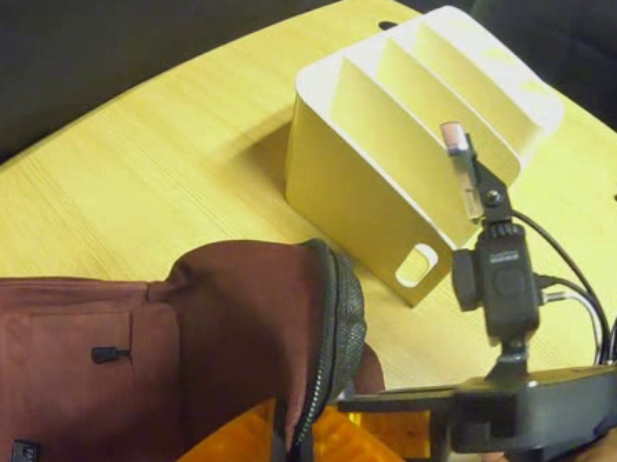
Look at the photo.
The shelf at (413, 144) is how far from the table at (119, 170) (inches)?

About 13.9 inches apart.

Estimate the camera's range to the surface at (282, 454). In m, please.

About 0.102 metres from the camera.

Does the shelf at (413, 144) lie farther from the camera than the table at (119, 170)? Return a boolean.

false

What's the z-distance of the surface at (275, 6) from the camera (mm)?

I'd estimate 656 millimetres.

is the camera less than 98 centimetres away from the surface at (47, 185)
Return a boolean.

true

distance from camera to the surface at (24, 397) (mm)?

The camera is 280 millimetres from the surface at (24, 397).

